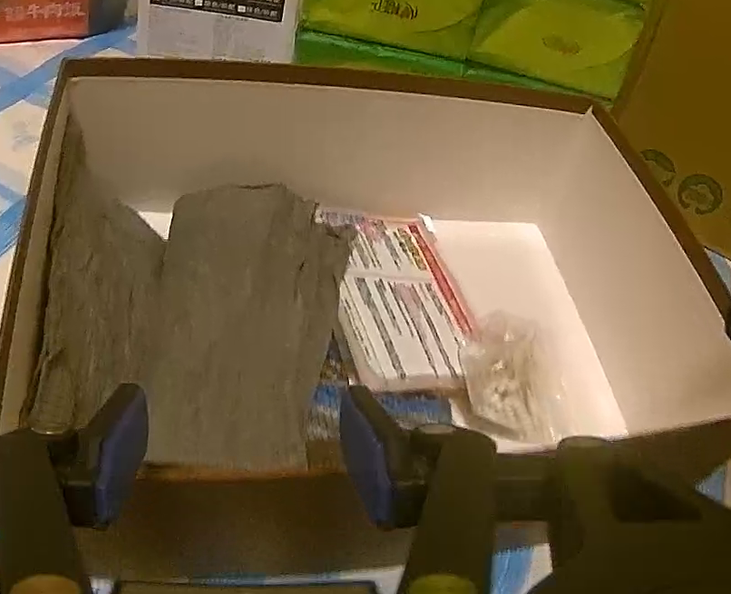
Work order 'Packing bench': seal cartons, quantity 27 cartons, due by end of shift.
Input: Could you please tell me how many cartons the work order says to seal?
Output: 27 cartons.
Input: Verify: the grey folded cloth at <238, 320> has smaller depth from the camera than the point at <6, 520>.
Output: No.
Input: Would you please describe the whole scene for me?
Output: An open box with a white interior and brown edges sits on a blue and white patterned surface, with a gripper reaching in from the bottom of the view. Inside are a crumpled grey sheet of material, a packet with printed text and a small clear plastic bag. Green packages and other packaging stand behind the box.
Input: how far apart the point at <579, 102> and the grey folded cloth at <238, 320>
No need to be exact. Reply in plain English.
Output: ~10 inches
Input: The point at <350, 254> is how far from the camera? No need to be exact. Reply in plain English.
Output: Roughly 16 inches.
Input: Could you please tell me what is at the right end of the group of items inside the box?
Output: It is a small, clear, crinkled plastic bag with pale contents.
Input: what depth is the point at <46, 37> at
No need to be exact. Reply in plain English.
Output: Estimated at 21 inches.
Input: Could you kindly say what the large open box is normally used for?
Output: It is normally used for storing or carrying things.
